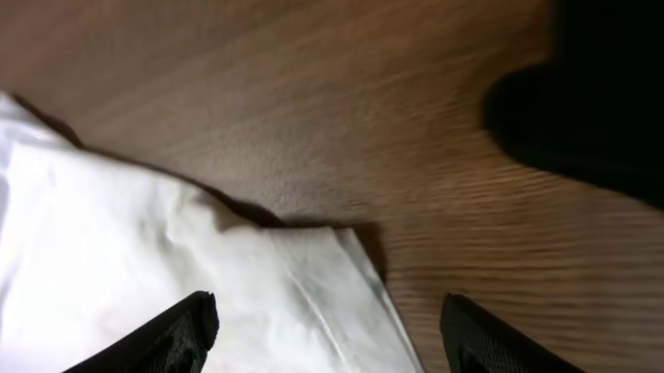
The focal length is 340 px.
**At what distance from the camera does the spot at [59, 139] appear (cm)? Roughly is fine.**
23 cm.

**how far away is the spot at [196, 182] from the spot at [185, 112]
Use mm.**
38 mm.

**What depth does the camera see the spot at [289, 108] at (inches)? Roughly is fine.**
6 in.

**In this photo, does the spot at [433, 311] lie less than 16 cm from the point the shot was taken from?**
Yes.

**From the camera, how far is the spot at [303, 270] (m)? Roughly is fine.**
0.15 m.

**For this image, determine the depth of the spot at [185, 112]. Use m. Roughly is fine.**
0.18 m.

